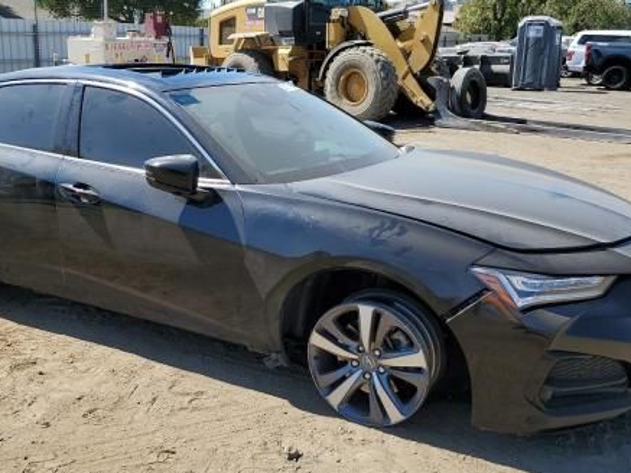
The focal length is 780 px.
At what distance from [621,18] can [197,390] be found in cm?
6212

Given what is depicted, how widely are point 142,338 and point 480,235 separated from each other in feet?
7.12

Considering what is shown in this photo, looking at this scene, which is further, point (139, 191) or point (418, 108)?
point (418, 108)

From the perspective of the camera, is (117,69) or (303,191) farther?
(117,69)

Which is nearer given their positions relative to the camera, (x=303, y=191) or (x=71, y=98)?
(x=303, y=191)

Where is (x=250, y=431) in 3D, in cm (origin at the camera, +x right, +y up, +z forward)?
(-29, -88, 348)

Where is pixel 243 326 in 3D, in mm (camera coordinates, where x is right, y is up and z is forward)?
(-349, -435, 3758)

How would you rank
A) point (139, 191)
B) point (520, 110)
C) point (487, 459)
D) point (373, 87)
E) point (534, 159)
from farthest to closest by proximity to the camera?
point (520, 110), point (373, 87), point (534, 159), point (139, 191), point (487, 459)

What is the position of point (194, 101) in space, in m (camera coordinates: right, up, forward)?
(-0.64, 0.72, 4.17)

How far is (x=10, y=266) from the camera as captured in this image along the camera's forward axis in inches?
180

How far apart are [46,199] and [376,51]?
10389 millimetres

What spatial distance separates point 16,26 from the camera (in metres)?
23.3

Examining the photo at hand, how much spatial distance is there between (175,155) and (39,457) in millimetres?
1571

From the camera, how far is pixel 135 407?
12.1 ft

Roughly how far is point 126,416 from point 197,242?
34.6 inches

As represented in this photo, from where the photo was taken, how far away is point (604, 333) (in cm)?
306

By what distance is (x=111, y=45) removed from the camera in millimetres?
19296

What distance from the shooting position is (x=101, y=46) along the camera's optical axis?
1946 cm

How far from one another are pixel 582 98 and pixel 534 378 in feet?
72.4

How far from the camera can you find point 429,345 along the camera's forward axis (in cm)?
328

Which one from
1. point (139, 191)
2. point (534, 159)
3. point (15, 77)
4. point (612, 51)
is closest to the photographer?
point (139, 191)

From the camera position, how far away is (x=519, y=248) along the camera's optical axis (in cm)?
317

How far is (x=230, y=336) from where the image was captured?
3833mm
